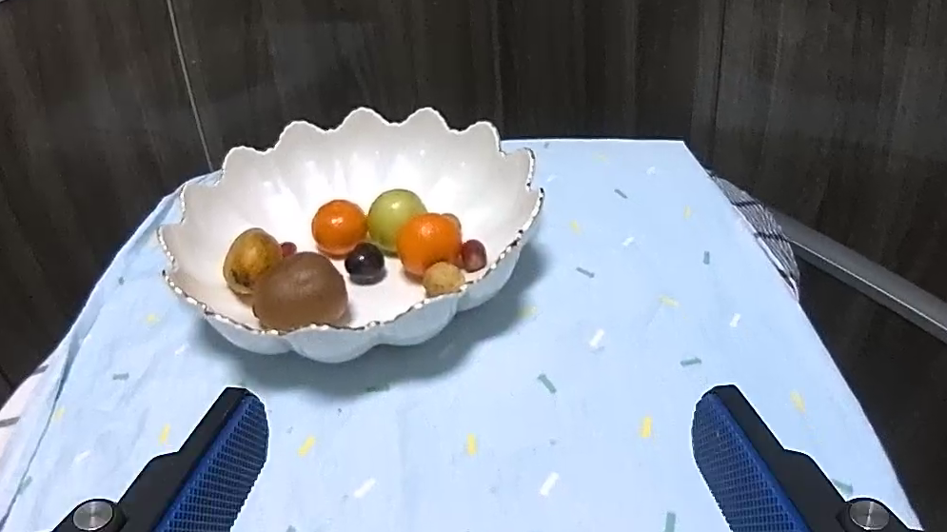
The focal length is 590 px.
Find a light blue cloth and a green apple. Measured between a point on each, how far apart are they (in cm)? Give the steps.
Light blue cloth: pixel (519, 524), depth ≈ 26.1 cm
Green apple: pixel (398, 215), depth ≈ 42.9 cm
Difference in the image plane ≈ 17.3 cm
Depth difference = 42.9 − 26.1 = 16.8 cm
Straight-line distance = √(difference in the image plane² + depth difference²) = √(17.3² + 16.8²) = 24.1 cm
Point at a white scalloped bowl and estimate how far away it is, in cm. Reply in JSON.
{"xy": [279, 192], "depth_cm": 49.6}
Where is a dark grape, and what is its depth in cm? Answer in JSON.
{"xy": [364, 262], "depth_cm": 41.2}
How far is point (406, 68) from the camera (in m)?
0.775
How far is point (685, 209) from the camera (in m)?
0.475
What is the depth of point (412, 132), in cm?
51.7
